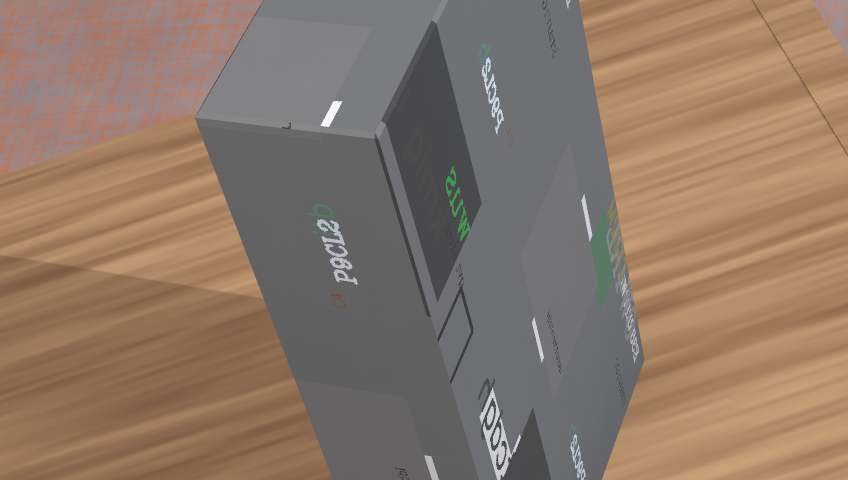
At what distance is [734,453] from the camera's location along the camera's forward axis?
0.505 m

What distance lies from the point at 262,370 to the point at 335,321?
163mm

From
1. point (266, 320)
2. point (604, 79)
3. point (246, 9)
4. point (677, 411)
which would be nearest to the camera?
point (677, 411)

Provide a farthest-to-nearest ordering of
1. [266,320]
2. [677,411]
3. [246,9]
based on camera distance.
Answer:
[246,9] → [266,320] → [677,411]

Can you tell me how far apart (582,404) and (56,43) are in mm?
772

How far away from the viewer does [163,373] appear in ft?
1.838

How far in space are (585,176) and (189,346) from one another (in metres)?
0.152

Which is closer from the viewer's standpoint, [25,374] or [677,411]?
[677,411]

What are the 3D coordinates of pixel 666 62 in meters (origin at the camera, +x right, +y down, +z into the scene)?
(0.073, -0.053, 0.606)

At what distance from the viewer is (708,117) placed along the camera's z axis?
58.7 centimetres

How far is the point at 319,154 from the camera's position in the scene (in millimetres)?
357

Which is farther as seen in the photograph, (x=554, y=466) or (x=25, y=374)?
(x=25, y=374)

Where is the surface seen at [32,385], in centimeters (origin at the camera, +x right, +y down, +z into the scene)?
(-11.0, 4.1, 56.7)

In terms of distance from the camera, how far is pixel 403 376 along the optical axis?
401mm

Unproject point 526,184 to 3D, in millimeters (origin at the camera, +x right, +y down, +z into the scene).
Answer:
(21, -12, 424)

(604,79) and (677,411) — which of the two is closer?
(677,411)

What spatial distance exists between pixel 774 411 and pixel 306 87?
7.84 inches

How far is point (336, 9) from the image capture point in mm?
374

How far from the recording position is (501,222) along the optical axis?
1.353 feet

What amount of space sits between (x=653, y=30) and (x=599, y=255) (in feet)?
0.511

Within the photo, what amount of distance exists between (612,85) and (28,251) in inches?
7.13

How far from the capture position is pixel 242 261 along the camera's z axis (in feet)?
1.916

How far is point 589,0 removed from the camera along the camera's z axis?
2.074ft
